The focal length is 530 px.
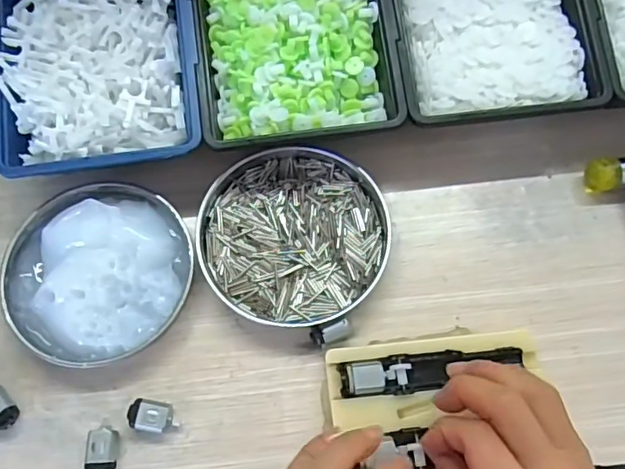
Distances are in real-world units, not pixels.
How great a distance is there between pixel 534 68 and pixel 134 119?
292mm

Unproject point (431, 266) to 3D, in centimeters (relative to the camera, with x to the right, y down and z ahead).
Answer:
(8.8, 2.4, 39.9)

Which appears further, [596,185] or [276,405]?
[596,185]

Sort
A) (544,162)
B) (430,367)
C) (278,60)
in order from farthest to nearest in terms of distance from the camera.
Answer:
(544,162), (278,60), (430,367)

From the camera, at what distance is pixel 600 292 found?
15.46 inches

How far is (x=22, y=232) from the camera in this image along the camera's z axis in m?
0.381

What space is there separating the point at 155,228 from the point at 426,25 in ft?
0.827

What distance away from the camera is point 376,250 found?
38.9cm

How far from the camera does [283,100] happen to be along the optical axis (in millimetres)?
385

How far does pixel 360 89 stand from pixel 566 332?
0.229m

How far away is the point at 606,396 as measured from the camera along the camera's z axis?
1.217 ft

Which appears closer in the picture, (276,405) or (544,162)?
(276,405)

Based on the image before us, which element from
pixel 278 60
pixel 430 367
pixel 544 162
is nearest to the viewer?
pixel 430 367

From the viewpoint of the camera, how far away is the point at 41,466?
348mm

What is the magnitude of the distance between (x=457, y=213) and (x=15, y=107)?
332 mm

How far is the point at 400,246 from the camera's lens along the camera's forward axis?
404mm

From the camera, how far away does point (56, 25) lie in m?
0.386

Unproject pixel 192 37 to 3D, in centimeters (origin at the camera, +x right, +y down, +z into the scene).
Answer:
(-8.8, -14.4, 38.8)

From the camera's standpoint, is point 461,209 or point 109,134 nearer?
point 109,134

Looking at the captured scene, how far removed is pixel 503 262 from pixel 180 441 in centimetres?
26.2

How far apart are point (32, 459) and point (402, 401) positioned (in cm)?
24.8

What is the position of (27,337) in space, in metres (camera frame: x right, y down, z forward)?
(-0.198, 0.071, 0.364)

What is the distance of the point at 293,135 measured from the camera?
1.226 ft
